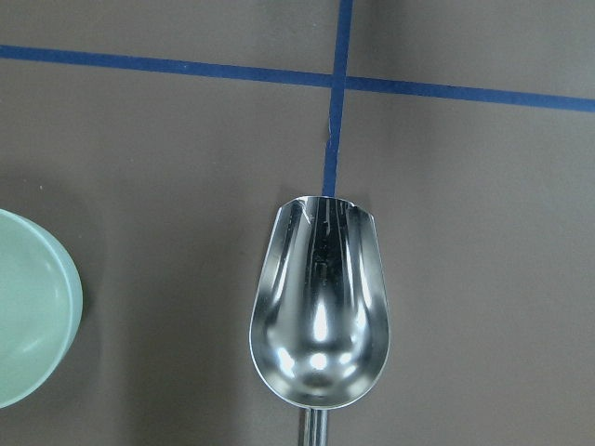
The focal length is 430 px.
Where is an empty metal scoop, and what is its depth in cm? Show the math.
Location: (321, 316)
Edge pixels: (252, 321), (387, 321)
Apparent size = 387 - 252 = 135 px
True size: about 9.8 cm
Distance = focal length * true size / apparent size = 430 * 9.8 / 135 = 31.2 cm
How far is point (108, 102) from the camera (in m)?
0.328
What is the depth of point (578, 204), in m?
0.338
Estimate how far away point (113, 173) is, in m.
0.329
